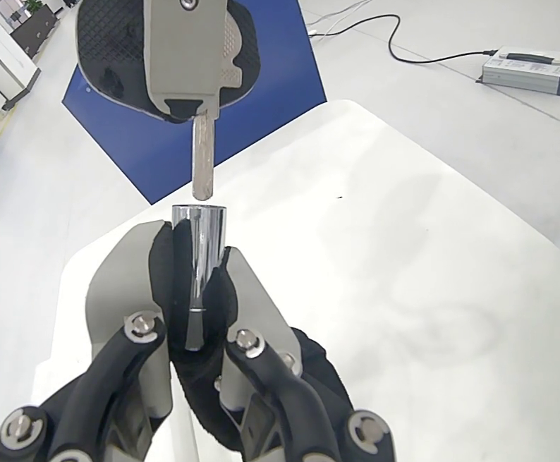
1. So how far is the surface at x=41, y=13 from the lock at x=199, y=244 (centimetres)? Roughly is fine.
802 centimetres
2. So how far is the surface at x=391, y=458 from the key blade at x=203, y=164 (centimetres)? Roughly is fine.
10 centimetres
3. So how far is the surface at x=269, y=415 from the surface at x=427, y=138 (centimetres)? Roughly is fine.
146 centimetres
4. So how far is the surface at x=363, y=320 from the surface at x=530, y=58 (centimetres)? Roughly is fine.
142 centimetres
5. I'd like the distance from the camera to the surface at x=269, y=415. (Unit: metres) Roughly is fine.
0.07 metres
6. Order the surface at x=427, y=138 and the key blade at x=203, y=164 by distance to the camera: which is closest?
the key blade at x=203, y=164
